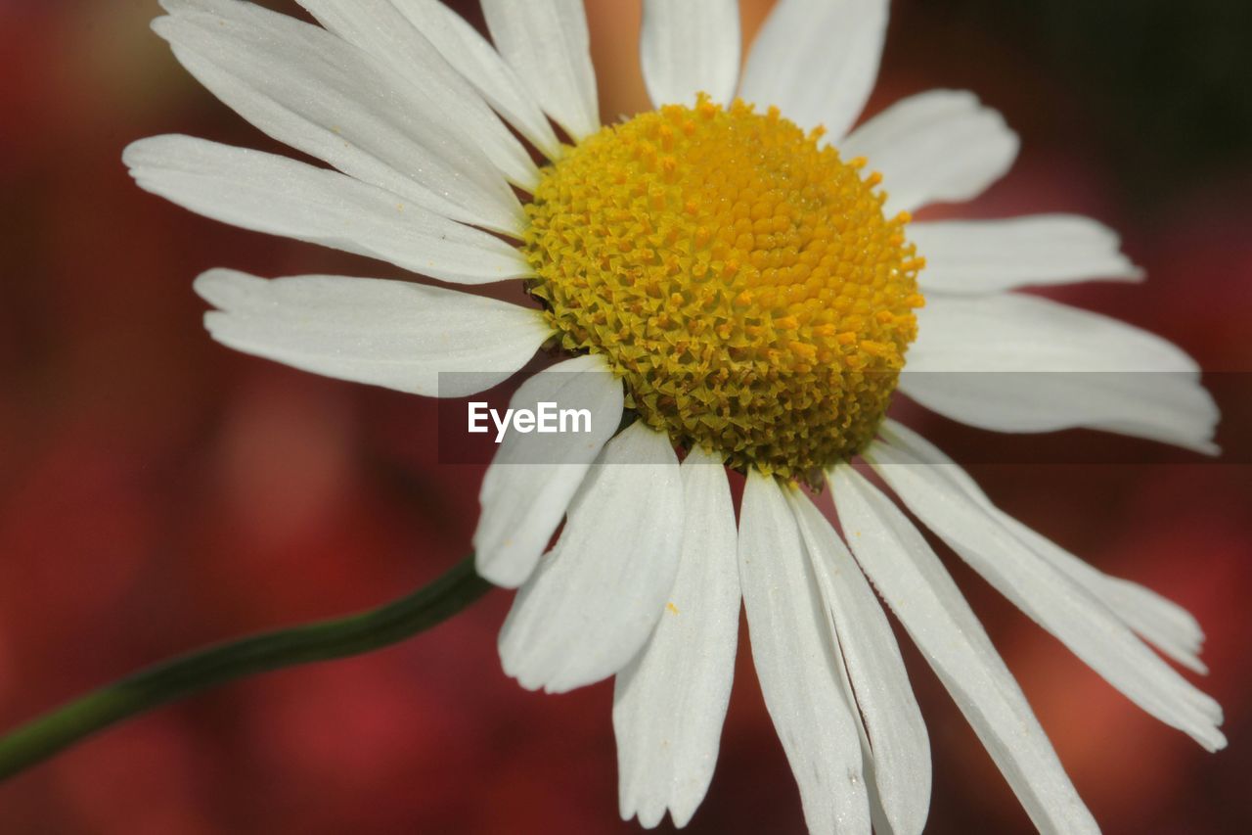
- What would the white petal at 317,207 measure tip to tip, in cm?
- 1.4cm.
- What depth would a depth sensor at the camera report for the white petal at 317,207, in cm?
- 5.8cm.
